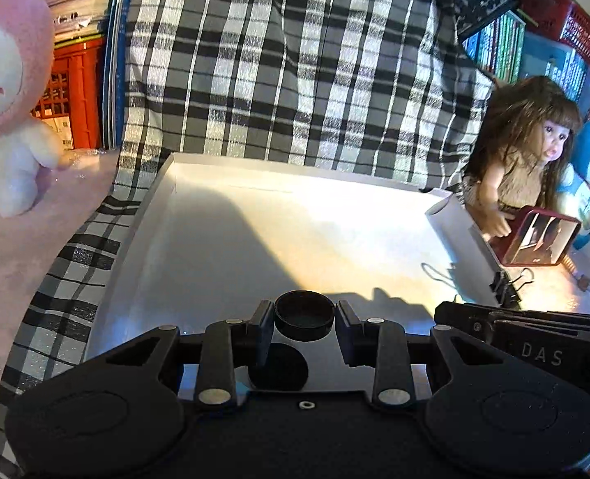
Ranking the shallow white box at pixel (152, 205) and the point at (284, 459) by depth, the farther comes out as the shallow white box at pixel (152, 205).
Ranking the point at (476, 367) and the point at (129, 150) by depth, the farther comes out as the point at (129, 150).
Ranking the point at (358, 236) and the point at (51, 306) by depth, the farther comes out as the point at (358, 236).
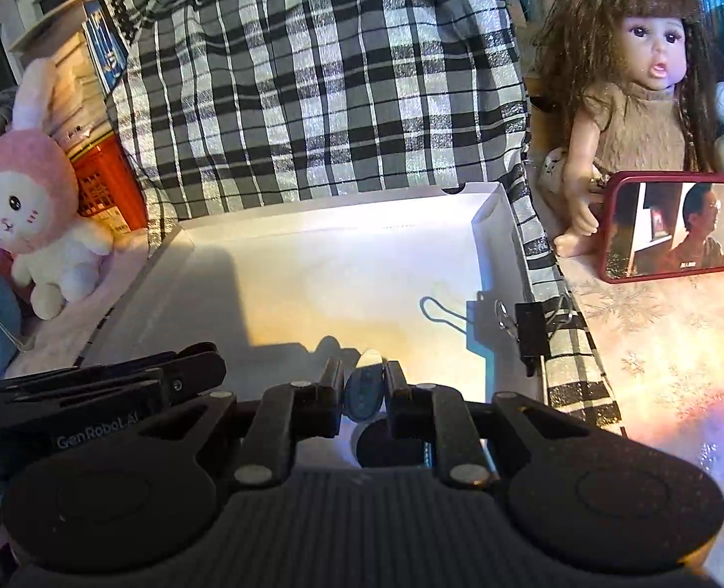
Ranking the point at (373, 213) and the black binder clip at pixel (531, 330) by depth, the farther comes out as the point at (373, 213).
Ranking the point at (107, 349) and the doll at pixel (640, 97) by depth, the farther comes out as the point at (107, 349).
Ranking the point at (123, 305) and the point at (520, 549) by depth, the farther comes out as the point at (123, 305).
